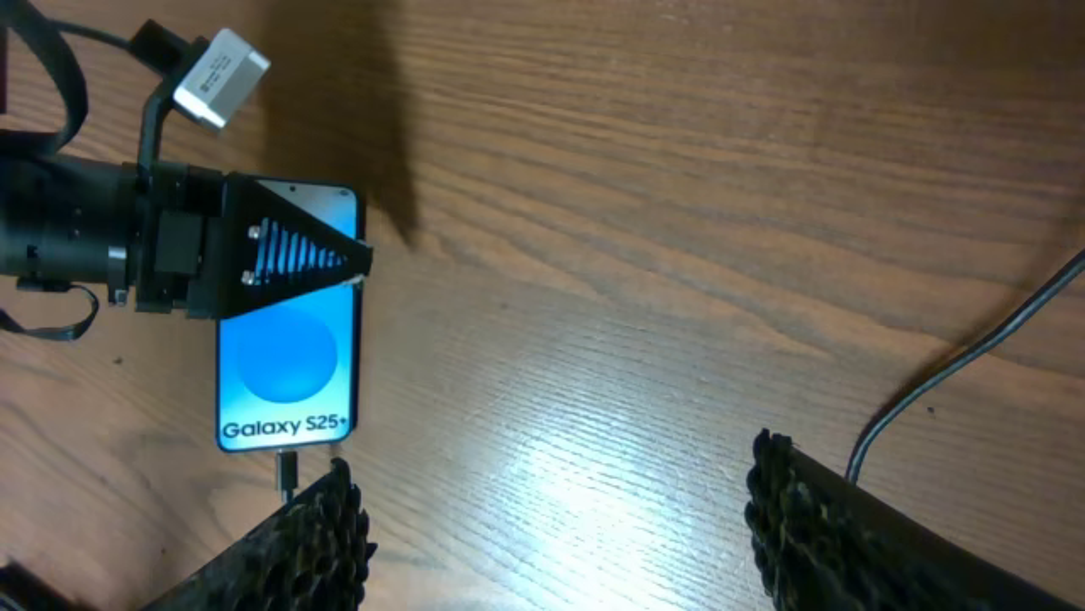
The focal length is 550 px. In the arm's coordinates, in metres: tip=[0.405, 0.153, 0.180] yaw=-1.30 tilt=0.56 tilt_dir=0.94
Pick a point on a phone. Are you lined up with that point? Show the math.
Phone: at (289, 345)
Going straight down, the gripper lands at: (680, 374)
Error right in the picture ≈ -0.209 m
Error up in the picture ≈ 0.011 m
Picture right, in the arm's axes = (cos(yaw), sin(yaw)) = (cos(-1.30), sin(-1.30)) = (0.267, -0.964)
Picture up, in the arm's axes = (-sin(yaw), cos(yaw)) = (0.964, 0.267)
Move = error right · picture right + error up · picture up = -0.209 · (0.267, -0.964) + 0.011 · (0.964, 0.267) = (-0.045, 0.204) m
Target = tip + move = (0.405, 0.153) + (-0.045, 0.204) = (0.360, 0.357) m
Length of the move = √((-0.045)² + 0.204²) = 0.209 m
Lined up (within 0.02 m)? 0.209 ≥ 0.02, so no
